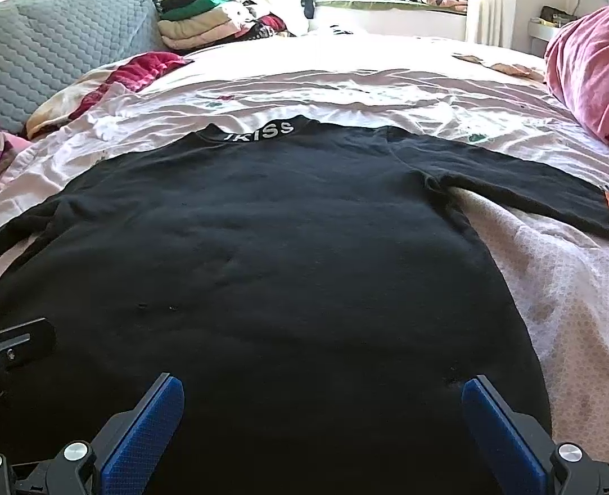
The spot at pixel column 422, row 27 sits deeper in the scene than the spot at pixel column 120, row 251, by 83 inches.
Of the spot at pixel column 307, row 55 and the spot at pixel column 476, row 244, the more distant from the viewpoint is the spot at pixel column 307, row 55.
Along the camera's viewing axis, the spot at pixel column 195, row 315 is 8 inches out.
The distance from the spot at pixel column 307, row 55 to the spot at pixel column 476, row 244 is 41 inches.
